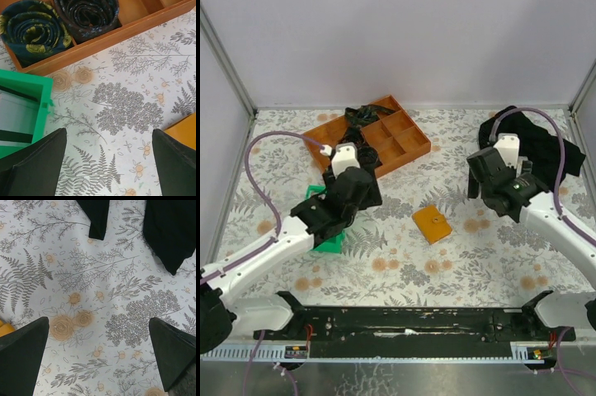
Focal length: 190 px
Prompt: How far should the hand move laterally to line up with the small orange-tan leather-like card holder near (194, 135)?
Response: Laterally, the small orange-tan leather-like card holder near (194, 135) lies away from the gripper tips by 0.144 meters right.

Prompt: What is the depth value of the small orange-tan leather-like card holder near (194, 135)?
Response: The depth of the small orange-tan leather-like card holder near (194, 135) is 0.330 meters.

